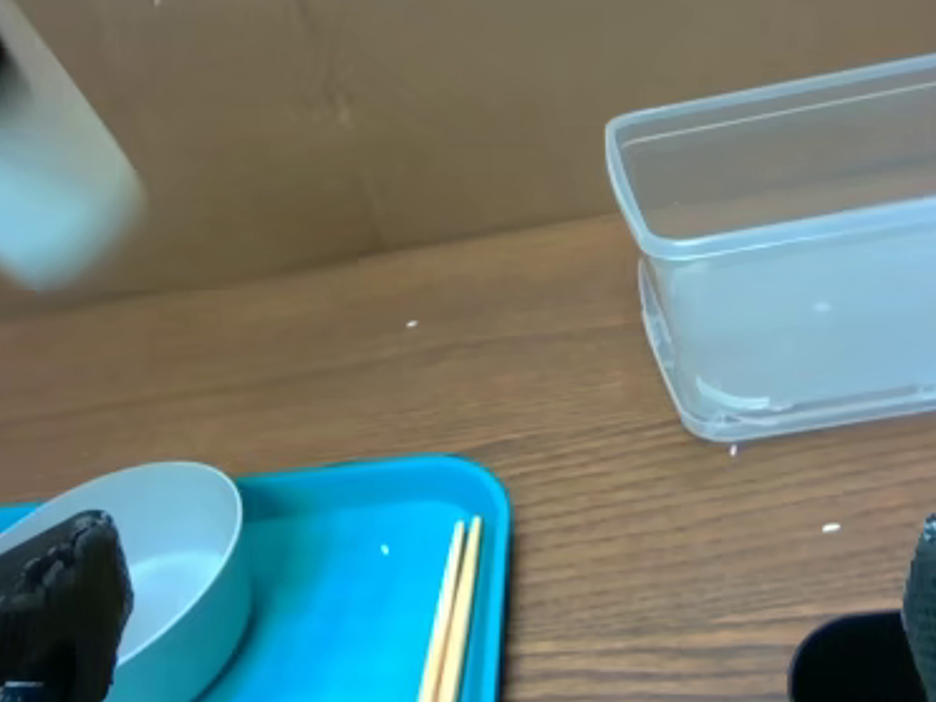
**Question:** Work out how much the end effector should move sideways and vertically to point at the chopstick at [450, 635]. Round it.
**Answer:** 2 cm to the left / 18 cm down.

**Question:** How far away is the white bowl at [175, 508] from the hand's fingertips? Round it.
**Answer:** About 32 cm.

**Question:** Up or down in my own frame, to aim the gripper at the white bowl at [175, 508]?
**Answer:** Down.

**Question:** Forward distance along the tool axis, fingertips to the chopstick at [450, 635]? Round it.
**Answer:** About 14 cm.

